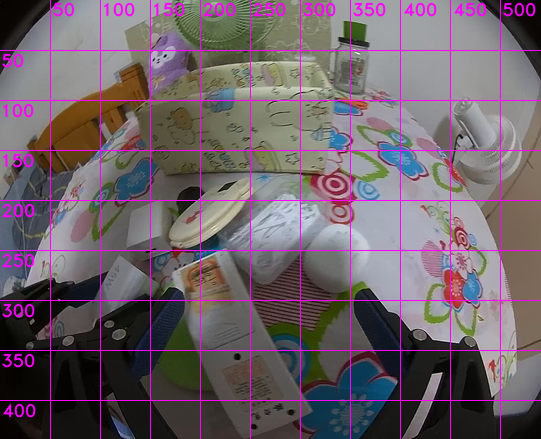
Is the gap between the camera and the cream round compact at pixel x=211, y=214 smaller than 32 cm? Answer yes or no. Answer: yes
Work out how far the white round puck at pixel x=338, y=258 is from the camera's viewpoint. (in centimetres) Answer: 14.3
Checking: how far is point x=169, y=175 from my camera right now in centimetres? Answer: 24.0
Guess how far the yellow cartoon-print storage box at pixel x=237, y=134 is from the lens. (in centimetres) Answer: 17.9
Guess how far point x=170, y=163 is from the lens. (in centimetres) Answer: 21.7
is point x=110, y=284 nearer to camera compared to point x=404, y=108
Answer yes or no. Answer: yes
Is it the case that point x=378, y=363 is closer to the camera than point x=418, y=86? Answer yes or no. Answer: yes
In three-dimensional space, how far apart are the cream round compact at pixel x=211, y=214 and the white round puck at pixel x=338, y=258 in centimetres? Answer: 9.7
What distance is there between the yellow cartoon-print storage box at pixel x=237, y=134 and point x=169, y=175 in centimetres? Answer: 11.7
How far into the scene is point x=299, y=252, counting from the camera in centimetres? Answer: 15.7
